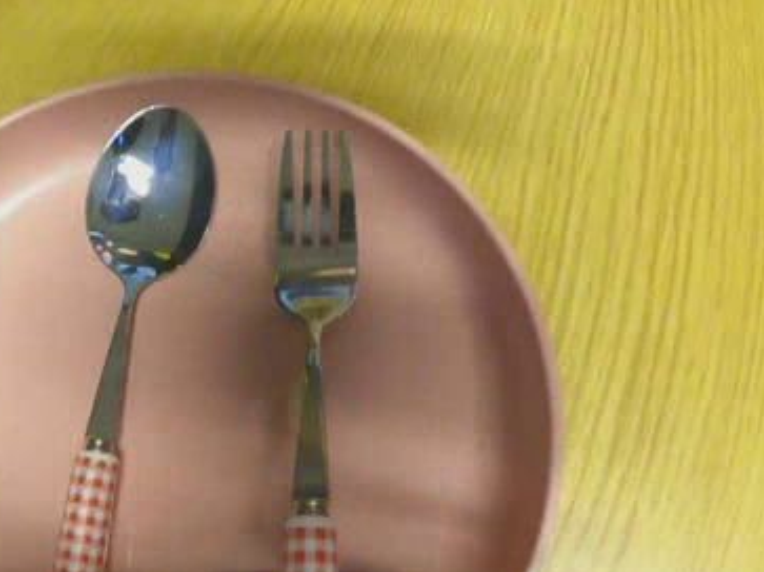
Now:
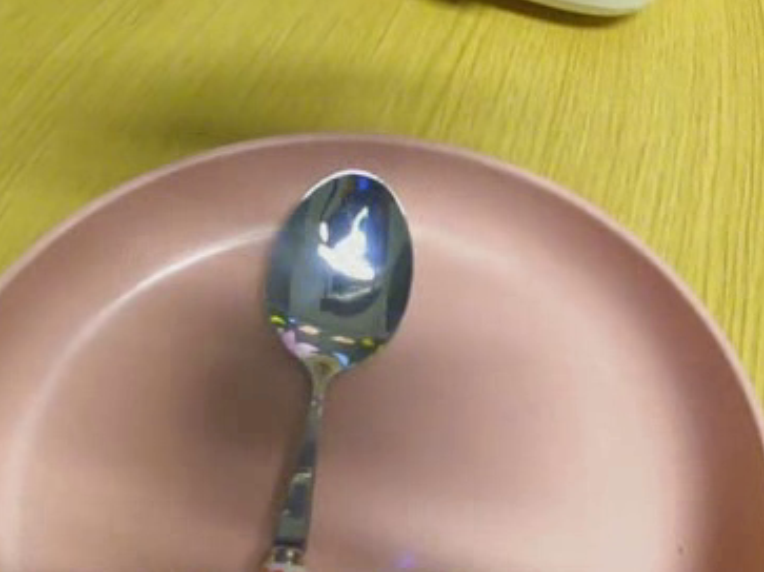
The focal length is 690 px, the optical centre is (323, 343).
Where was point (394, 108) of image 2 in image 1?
[224, 46]
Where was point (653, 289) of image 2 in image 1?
[432, 186]
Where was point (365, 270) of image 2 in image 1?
[164, 191]
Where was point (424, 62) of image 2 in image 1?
[258, 2]
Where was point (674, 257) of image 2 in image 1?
[491, 160]
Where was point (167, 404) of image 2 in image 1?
[12, 321]
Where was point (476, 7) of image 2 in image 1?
out of view
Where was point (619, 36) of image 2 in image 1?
out of view
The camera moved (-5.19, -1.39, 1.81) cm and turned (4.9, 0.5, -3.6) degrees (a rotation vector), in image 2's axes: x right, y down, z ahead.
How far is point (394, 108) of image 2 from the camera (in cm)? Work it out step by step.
Same point in image 1: (224, 46)
Lens distortion: too large to triangulate
Depth by eye ≈ 20.8 cm
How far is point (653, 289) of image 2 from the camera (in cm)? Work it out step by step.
Same point in image 1: (432, 186)
Lens distortion: too large to triangulate
Depth by eye ≈ 15.4 cm
